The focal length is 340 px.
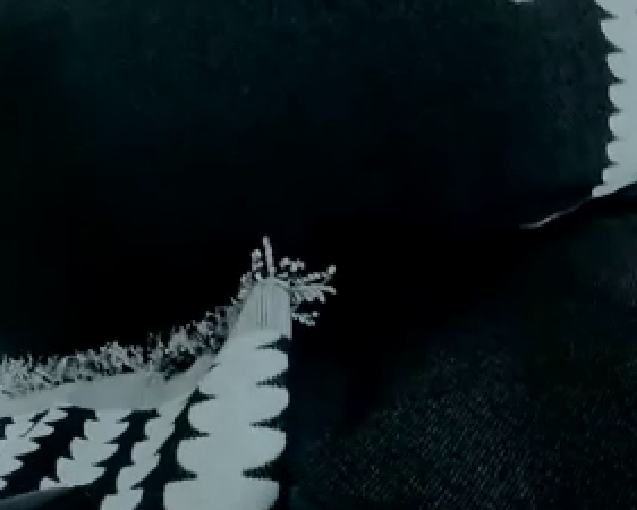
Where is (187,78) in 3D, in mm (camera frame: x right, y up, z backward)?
(-66, 102, -178)

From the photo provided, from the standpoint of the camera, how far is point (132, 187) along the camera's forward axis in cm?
19.6

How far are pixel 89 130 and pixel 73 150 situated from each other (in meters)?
0.019

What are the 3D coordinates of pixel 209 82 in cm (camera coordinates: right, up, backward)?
(-5.3, 9.7, -17.9)

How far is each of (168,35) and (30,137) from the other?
12.1 centimetres

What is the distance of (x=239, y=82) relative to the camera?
18.0 centimetres

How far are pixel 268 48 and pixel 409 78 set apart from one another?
7.3 centimetres

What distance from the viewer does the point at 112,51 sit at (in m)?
0.169

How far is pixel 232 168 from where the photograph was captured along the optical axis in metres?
0.195

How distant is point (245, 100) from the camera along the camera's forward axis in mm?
183

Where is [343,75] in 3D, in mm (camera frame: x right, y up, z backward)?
(17, 93, -182)

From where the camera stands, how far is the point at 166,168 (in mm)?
194

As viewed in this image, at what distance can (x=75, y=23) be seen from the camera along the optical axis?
15.9 cm

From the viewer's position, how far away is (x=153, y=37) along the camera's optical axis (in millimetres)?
169

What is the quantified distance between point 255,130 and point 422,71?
93 mm

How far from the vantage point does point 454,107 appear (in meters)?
0.192

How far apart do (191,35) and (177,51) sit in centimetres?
1.1

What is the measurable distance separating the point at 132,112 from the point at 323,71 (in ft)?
0.360
